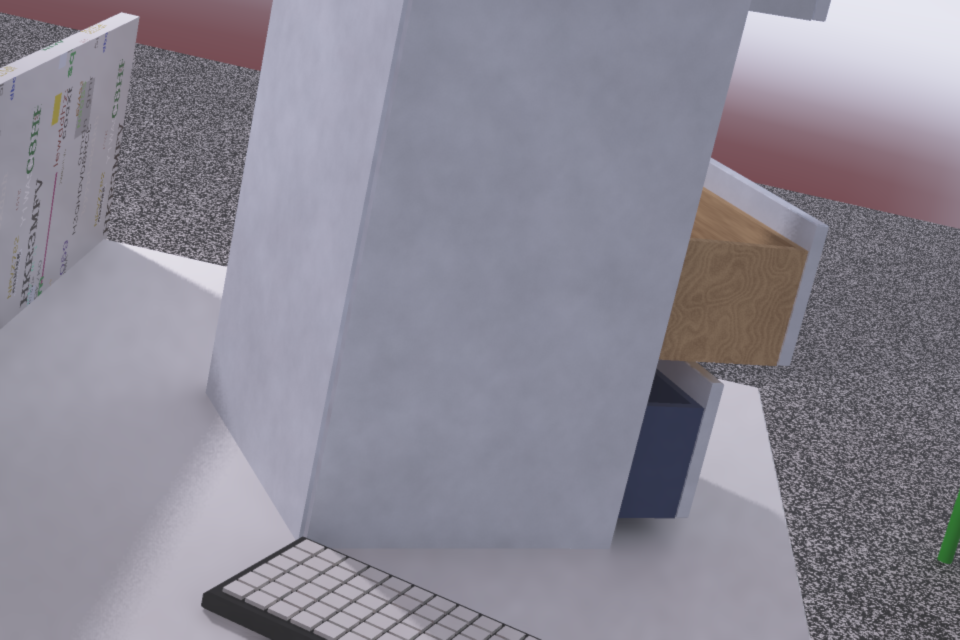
Seen from the camera, the spot at pixel [482, 222] lies at a depth of four feet.
The depth of the spot at pixel [568, 271] is four feet.
Between the spot at pixel [804, 489] and the spot at pixel [460, 218], the one that comes first in depth is the spot at pixel [460, 218].
The spot at pixel [752, 337] is at a depth of five feet.
The z-distance from the camera to the spot at pixel [658, 49] is four feet.
The spot at pixel [275, 63] lies at roughly five feet from the camera.
